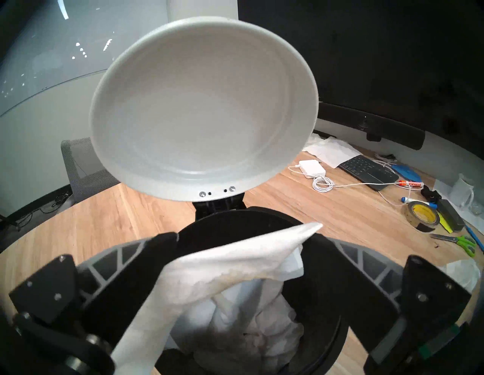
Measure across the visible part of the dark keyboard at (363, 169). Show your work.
Actual size ≈ 17.6 cm
Edges: (347, 160), (389, 183)
Apparent size = √((389 - 347)² + (183 - 160)²) = 48 px
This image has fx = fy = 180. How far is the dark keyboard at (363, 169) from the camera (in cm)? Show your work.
Distance from the camera = focal length · actual size / apparent size = 180 · 17.6 / 48 = 66.0 cm
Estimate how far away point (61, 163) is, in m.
1.78
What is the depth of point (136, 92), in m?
0.12
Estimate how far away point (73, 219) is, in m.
0.54
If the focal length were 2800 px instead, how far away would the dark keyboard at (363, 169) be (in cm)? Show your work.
Distance from the camera = focal length · actual size / apparent size = 2800 · 17.6 / 48 = 1026.7 cm
